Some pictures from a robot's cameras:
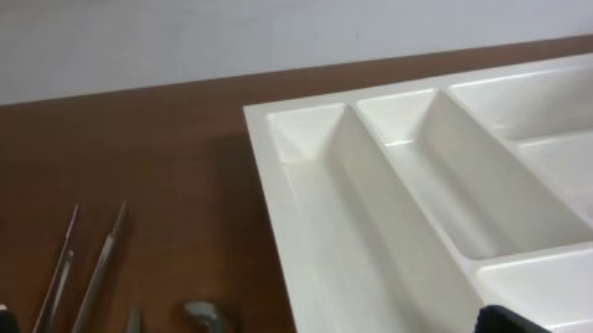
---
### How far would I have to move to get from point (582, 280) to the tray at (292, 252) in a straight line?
0.156 metres

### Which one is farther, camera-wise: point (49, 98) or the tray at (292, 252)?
point (49, 98)

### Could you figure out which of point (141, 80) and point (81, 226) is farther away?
point (141, 80)

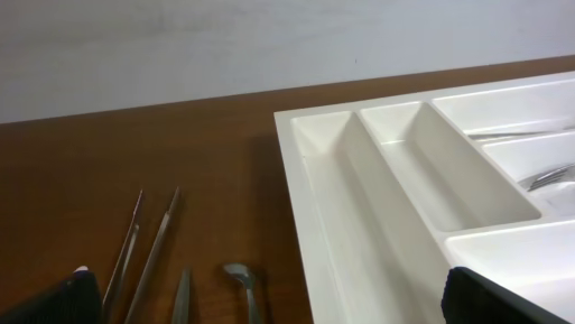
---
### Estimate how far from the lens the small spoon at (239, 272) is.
0.298 metres

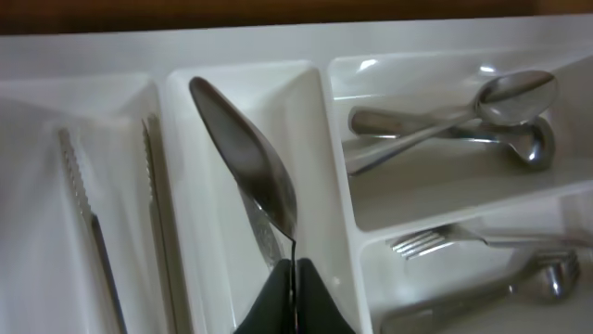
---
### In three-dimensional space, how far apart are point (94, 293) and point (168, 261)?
0.044 metres

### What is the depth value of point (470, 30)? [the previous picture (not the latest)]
0.588 metres

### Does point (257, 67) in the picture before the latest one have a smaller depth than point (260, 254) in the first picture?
no

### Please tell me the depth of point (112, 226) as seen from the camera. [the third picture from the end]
0.372 metres

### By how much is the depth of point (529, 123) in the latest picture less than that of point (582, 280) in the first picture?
0.038 metres

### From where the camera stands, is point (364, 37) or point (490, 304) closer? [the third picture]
point (364, 37)

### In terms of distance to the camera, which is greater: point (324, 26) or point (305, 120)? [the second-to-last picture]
point (324, 26)

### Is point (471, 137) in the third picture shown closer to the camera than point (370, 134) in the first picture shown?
yes

